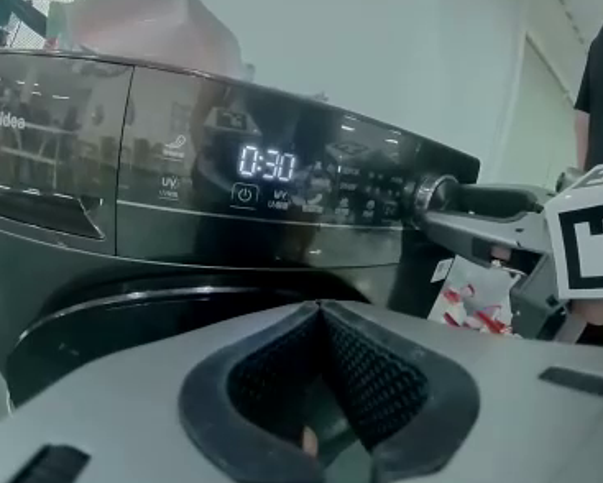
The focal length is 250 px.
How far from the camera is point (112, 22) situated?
0.377ft

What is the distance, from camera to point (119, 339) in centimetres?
16.5

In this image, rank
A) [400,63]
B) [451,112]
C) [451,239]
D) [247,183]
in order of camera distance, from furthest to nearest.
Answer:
[451,112] → [400,63] → [451,239] → [247,183]

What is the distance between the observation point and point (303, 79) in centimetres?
78.3

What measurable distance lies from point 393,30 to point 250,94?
1.116 m

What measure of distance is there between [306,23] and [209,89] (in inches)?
34.88

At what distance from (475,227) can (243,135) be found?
183 millimetres

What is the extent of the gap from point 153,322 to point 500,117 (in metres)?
2.035

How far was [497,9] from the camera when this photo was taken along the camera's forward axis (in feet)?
2.829

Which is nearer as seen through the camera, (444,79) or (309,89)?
(309,89)

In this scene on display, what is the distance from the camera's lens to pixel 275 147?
15.6 cm

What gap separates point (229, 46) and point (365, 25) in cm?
91.3

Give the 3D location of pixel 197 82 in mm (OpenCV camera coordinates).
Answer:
(-64, -93, 123)

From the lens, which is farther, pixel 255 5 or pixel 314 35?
pixel 314 35

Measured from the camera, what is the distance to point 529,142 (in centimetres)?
154.7

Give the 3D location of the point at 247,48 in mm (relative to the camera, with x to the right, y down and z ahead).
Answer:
(-195, -645, 669)

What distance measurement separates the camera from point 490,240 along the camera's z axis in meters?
0.155

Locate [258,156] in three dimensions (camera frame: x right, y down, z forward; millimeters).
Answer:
(-29, -55, 156)

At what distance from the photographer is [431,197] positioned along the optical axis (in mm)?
218

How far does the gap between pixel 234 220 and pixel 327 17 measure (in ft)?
3.197

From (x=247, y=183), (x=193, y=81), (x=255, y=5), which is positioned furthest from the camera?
(x=255, y=5)

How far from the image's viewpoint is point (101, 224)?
0.140 m

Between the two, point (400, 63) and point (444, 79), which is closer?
point (400, 63)
